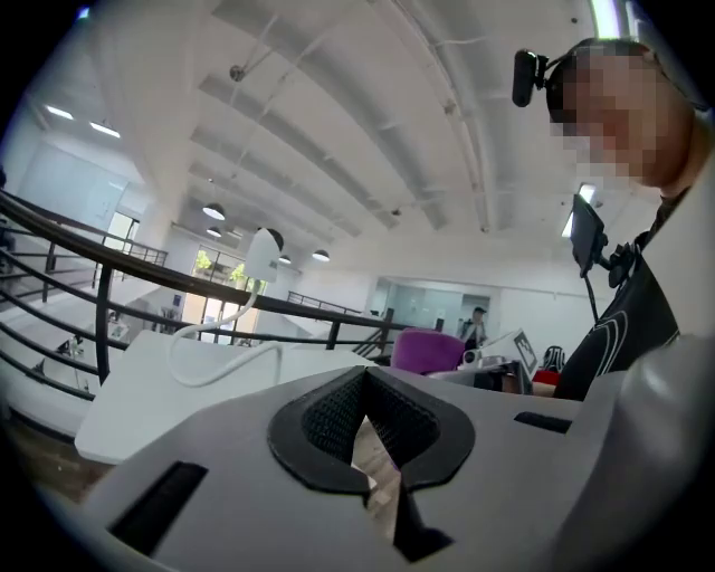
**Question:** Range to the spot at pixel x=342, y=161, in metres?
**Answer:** approx. 2.988 metres

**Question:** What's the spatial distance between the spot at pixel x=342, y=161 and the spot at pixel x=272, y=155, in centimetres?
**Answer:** approx. 165.9 centimetres

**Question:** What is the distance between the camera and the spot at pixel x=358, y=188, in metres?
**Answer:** approx. 3.801 metres

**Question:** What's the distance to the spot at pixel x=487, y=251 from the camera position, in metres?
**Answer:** approx. 3.380 metres

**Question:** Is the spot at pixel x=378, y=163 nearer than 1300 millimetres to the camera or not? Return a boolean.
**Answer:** false

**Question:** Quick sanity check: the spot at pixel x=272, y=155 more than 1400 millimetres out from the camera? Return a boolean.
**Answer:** true

